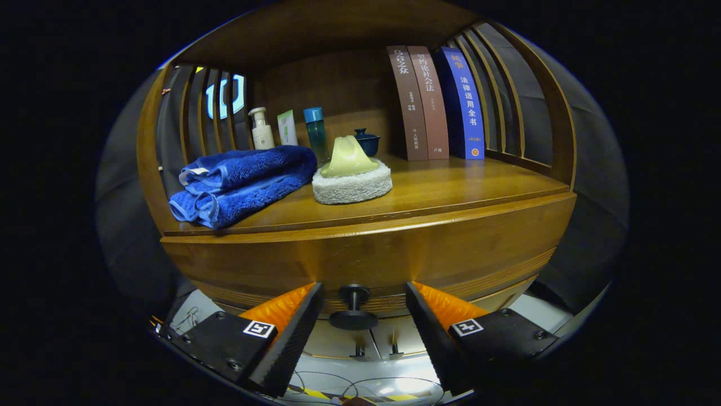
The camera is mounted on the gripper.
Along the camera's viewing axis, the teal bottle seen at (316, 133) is 0.327 meters out.
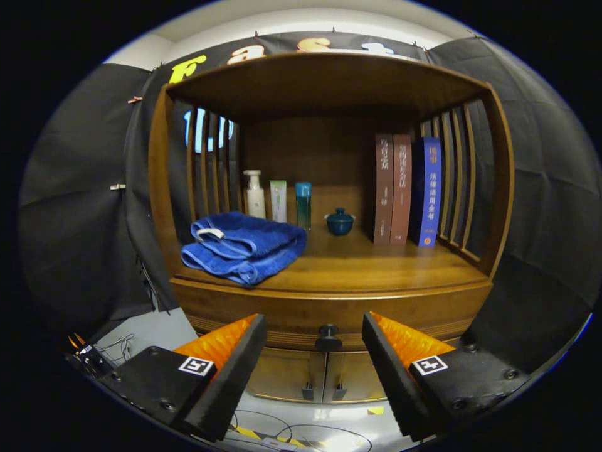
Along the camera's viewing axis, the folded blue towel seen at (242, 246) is 0.307 meters out.
